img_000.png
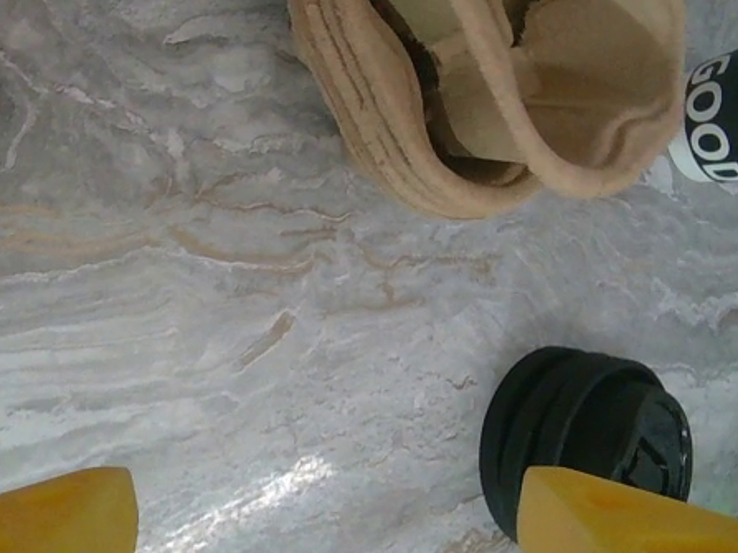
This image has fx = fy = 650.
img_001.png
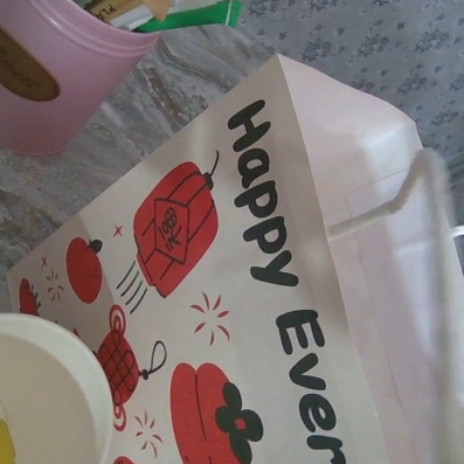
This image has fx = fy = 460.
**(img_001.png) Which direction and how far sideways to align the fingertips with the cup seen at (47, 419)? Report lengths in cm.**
Left: 9.3cm

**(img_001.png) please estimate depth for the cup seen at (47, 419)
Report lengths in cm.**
About 22.2cm

